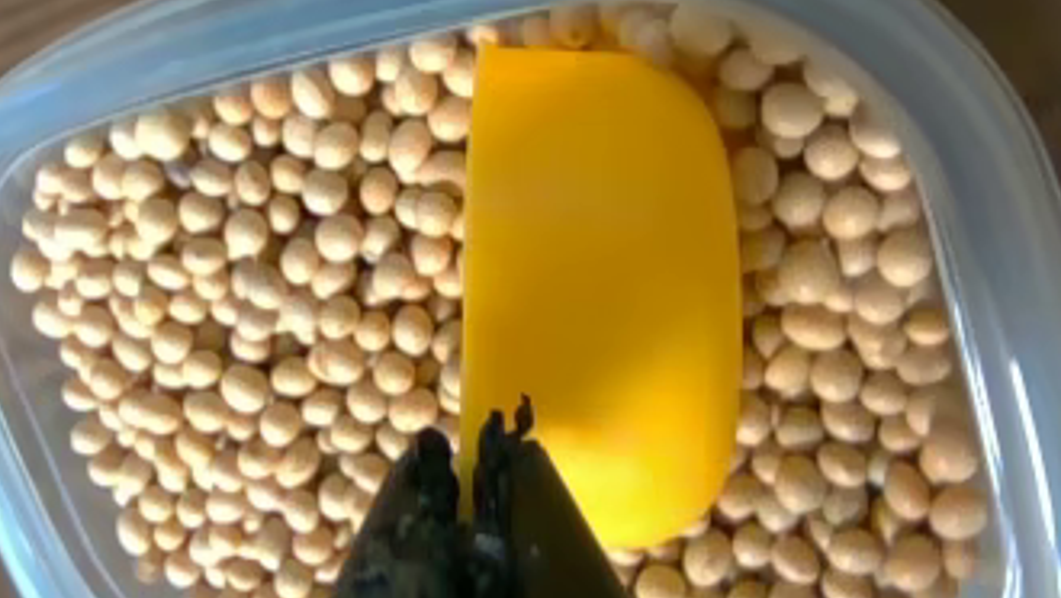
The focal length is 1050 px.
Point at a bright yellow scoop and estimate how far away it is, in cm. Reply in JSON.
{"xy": [599, 310], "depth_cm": 11.2}
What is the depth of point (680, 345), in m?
0.114
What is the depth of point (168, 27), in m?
0.133
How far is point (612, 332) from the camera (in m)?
0.112
